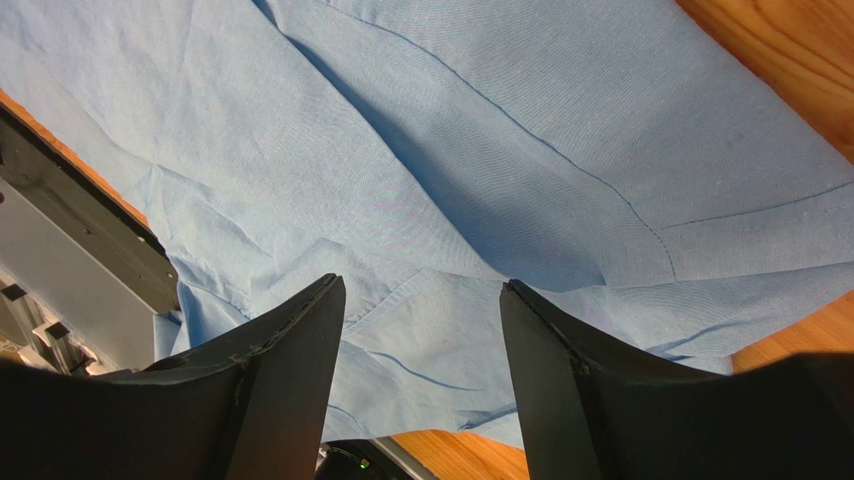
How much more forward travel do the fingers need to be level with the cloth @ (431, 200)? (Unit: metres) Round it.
0.07 m.

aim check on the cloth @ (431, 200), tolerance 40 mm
Yes.

